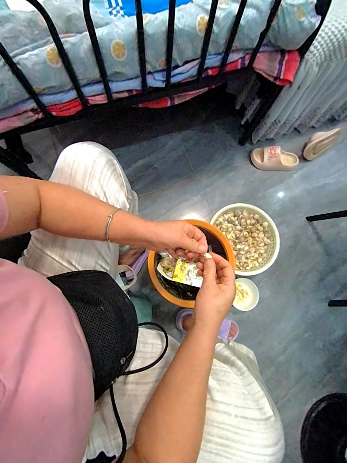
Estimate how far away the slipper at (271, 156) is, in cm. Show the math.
Opposite edges: (250, 158), (298, 158)
True size across the view ≈ 24.2 cm
Size in pixels = 298 − 250 = 48 px
Focal length ≈ 190 px
Distance = focal length × true size ÷ size in pixels = 190 × 24.2 ÷ 48 = 95.8 cm
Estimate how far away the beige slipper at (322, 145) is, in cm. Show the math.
Opposite edges: (302, 157), (339, 128)
True size across the view ≈ 23.7 cm
Size in pixels = √((339 − 302)² + (157 − 128)²) = 47 px
Distance = focal length × true size ÷ size in pixels = 190 × 23.7 ÷ 47 = 95.8 cm
